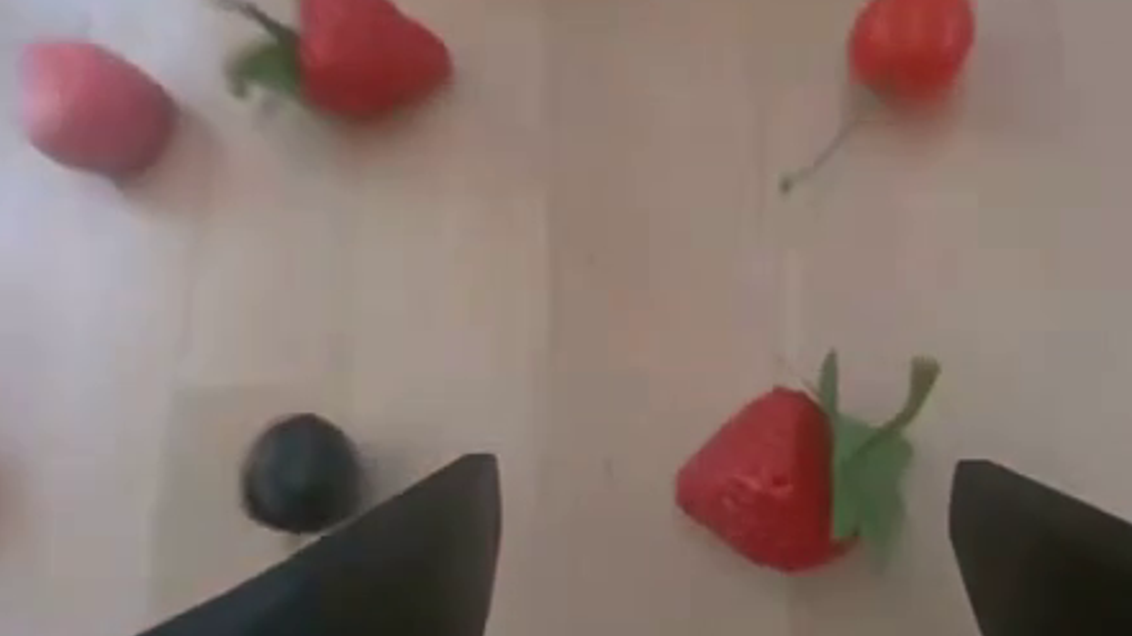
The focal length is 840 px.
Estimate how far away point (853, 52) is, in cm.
17.7
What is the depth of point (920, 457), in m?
0.161
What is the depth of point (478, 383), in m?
0.183
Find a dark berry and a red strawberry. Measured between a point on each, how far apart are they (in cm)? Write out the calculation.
Dark berry: at (304, 470), depth ≈ 16.5 cm
Red strawberry: at (791, 470), depth ≈ 14.4 cm
Gap in the image plane ≈ 9.3 cm
Depth gap = 16.5 - 14.4 = 2.1 cm
Straight-line distance = √(gap in the image plane² + depth gap²) = √(9.3² + 2.1²) = 9.5 cm
